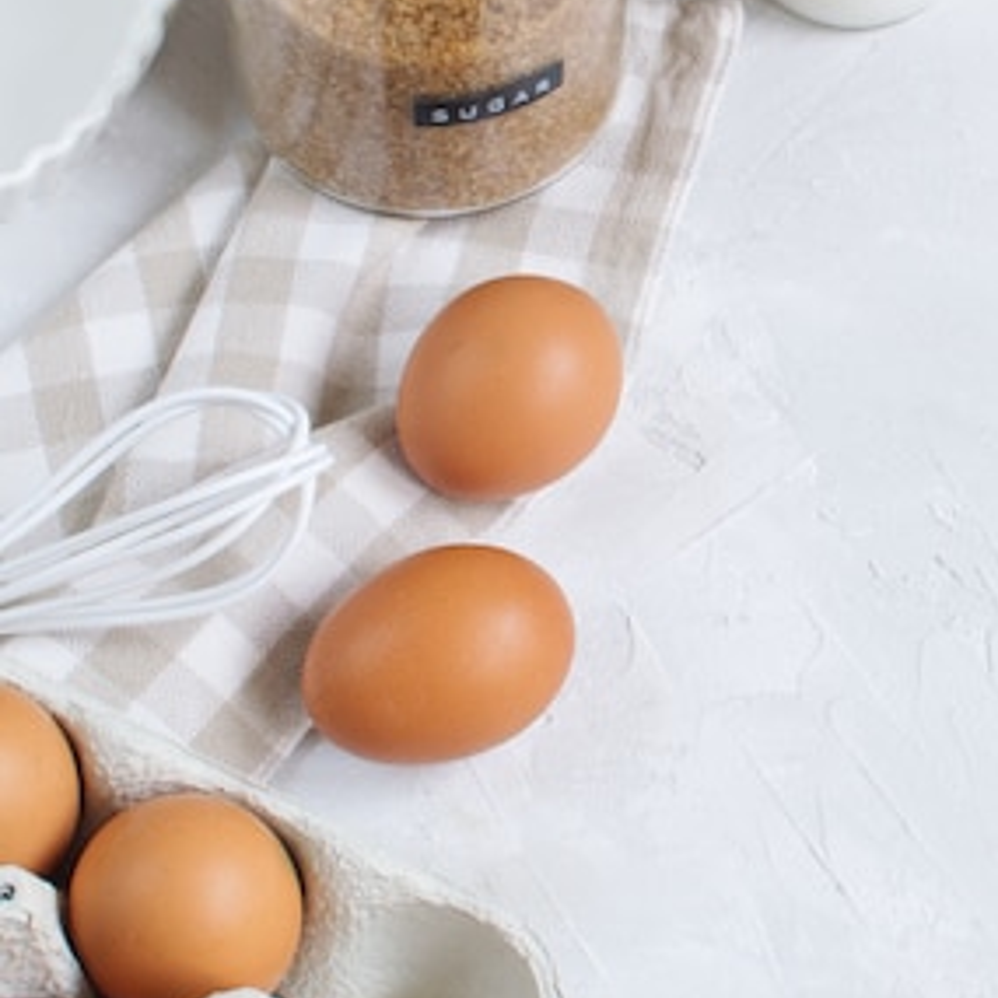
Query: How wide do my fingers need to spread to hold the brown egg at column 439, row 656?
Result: Roughly 4.5 centimeters.
